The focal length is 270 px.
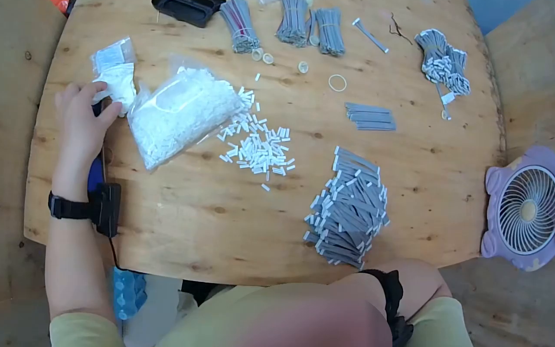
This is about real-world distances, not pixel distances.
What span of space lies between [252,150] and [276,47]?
0.599 ft

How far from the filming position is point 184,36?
376 millimetres

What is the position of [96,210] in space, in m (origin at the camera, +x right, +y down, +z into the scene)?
(-0.219, 0.053, 0.272)

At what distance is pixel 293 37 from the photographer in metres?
0.386

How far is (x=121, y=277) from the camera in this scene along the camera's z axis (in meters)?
0.749

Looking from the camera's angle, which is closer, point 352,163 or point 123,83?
point 123,83

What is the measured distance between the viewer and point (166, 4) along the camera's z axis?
14.51 inches

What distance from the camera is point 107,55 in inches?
13.14

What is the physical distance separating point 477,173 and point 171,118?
2.165 feet

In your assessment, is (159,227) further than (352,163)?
No

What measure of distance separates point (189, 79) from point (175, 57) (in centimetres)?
6.8

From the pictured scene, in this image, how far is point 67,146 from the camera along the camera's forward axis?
22.9 centimetres

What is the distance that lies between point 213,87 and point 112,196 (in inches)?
8.02

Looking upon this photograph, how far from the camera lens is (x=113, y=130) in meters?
0.343

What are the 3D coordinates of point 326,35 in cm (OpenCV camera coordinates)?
(9.1, -22.7, 40.0)

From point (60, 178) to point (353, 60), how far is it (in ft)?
1.598

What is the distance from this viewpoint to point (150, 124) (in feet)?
1.053

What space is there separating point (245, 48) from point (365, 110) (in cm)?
22.6

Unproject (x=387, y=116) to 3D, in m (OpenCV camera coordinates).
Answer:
(0.199, -0.094, 0.442)

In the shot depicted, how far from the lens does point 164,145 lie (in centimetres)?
33.1
